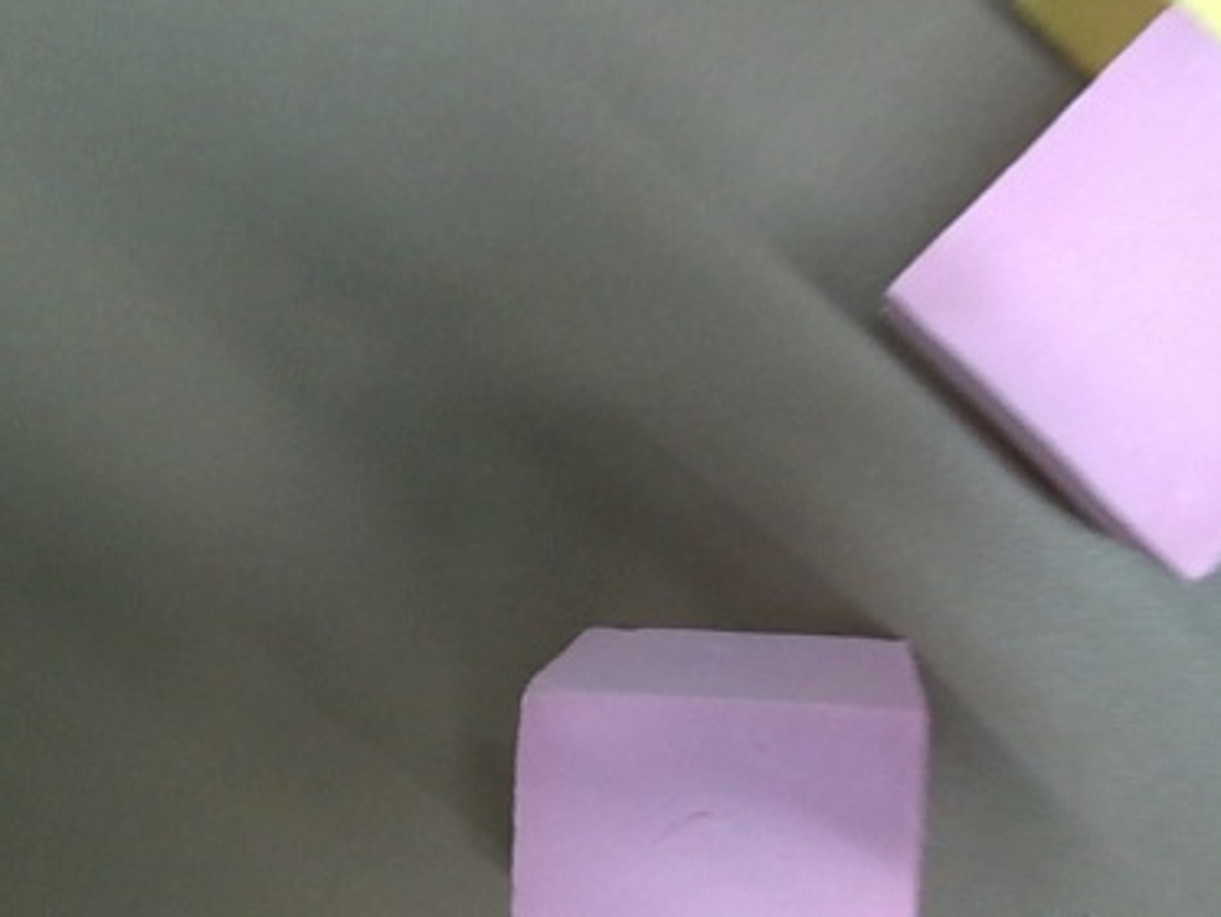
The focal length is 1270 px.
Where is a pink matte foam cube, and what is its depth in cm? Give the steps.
Pixel: (718, 781)
Edges: (516, 842), (918, 864)
Apparent size = √((918 - 516)² + (864 - 842)²) = 403 px
True size ≈ 6.2 cm
Distance from the camera = focal length · true size / apparent size = 1270 · 6.2 / 403 = 19.5 cm
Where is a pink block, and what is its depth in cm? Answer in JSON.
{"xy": [1183, 299], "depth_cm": 18.4}
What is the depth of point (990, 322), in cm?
18.7
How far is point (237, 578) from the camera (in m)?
0.259
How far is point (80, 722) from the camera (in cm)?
26.4
